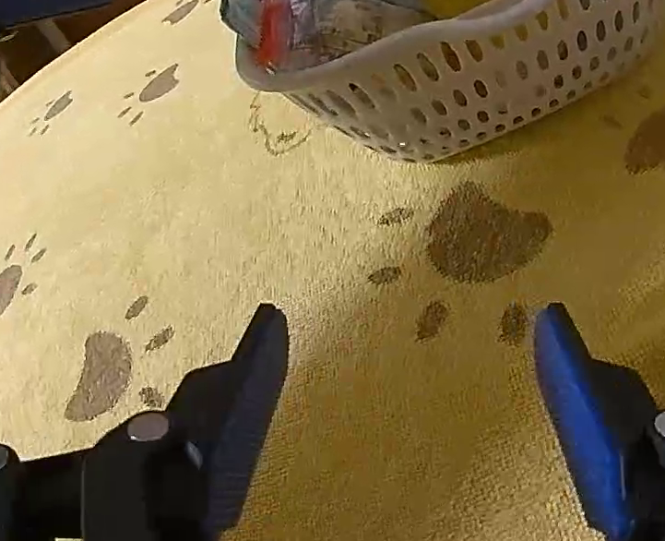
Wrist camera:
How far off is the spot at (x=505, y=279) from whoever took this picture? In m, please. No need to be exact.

Approx. 0.17 metres.

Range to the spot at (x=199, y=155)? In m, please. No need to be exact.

Approx. 0.30 metres.

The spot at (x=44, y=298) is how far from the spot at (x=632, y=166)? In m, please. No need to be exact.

Approx. 0.29 metres.

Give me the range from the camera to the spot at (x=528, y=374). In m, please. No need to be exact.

Approx. 0.14 metres.

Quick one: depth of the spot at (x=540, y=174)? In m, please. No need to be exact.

Approx. 0.18 metres.

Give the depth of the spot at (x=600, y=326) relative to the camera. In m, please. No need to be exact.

Approx. 0.14 metres.

